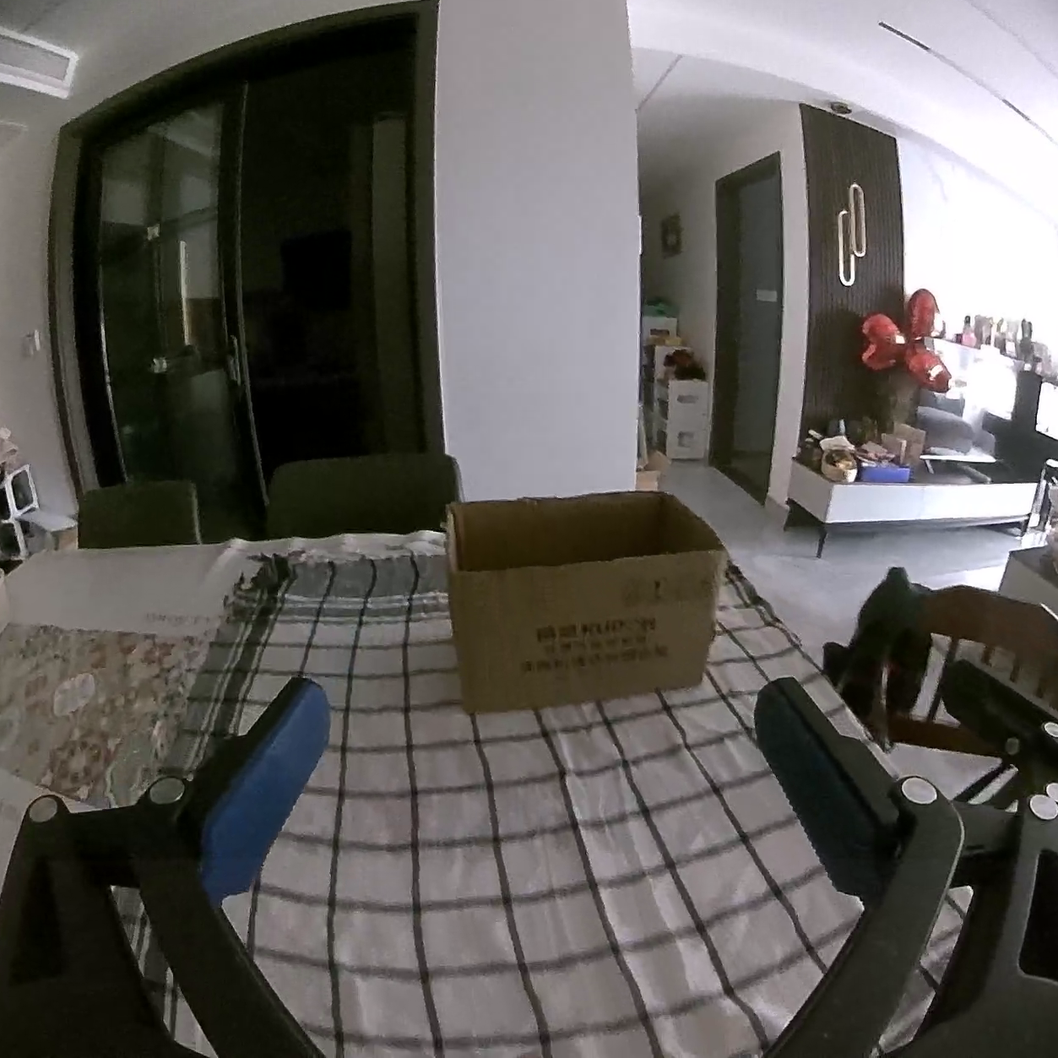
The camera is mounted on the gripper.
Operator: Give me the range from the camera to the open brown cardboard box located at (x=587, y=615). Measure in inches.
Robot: 16.8
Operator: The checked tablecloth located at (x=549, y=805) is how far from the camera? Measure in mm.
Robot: 364
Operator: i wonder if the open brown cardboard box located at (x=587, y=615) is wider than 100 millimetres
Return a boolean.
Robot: true
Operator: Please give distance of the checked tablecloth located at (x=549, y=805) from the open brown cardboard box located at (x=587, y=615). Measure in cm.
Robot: 15.9
